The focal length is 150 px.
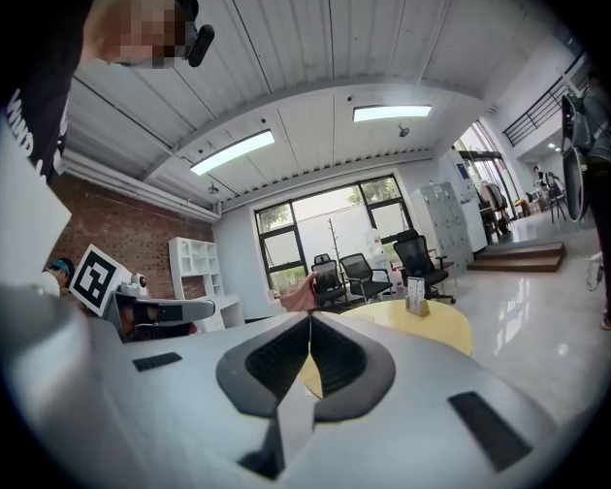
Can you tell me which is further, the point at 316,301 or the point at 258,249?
the point at 258,249

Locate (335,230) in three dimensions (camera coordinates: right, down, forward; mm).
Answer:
(687, -327, 3341)

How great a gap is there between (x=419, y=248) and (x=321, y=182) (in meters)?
2.395

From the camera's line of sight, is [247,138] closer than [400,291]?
Yes

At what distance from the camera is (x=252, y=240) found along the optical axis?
10.883 ft

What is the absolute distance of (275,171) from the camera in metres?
2.815

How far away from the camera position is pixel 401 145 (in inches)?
98.04

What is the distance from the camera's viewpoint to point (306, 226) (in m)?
3.460

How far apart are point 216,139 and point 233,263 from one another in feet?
8.561

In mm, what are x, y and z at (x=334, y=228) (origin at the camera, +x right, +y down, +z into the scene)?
(667, -374, 3353)

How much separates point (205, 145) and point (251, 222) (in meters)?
1.956

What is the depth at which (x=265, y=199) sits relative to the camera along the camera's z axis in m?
3.353

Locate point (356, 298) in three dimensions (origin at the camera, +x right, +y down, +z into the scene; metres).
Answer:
(1.032, 1.102, 2.794)

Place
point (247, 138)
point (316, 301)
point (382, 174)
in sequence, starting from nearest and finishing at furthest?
1. point (247, 138)
2. point (316, 301)
3. point (382, 174)

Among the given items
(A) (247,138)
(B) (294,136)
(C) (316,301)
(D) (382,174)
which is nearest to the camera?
(A) (247,138)

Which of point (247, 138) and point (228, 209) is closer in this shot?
point (247, 138)

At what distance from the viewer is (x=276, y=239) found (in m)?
3.548

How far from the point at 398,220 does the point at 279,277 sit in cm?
317.3

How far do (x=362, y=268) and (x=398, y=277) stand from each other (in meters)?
0.780

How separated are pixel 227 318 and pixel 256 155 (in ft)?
10.940

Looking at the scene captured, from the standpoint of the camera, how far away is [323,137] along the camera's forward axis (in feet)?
6.985

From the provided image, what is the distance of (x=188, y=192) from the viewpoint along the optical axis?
258.7 cm

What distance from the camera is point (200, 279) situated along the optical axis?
2.694 metres
